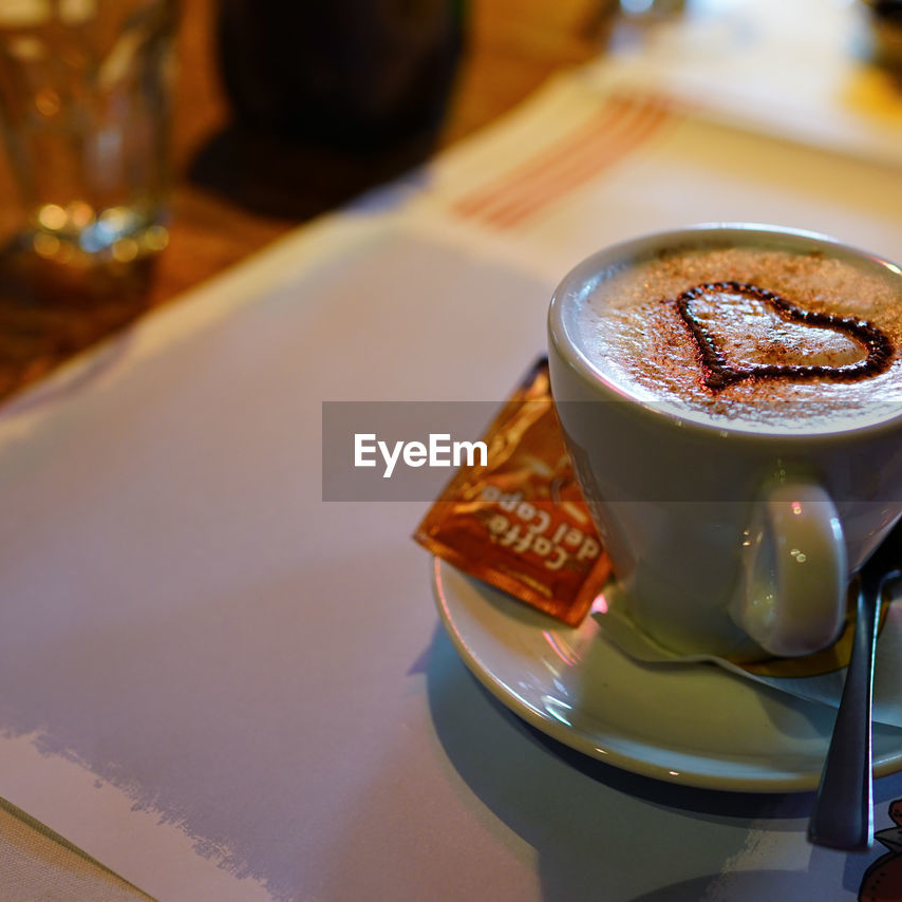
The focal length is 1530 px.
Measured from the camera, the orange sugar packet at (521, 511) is 398 millimeters away.
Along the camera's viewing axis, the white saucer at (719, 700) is 355 millimeters out.
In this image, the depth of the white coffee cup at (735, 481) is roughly 332 millimeters.
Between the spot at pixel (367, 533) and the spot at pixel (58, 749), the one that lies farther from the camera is the spot at pixel (367, 533).
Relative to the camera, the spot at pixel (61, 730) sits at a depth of 359 millimeters.
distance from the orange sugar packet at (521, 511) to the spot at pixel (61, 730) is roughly 125 millimeters
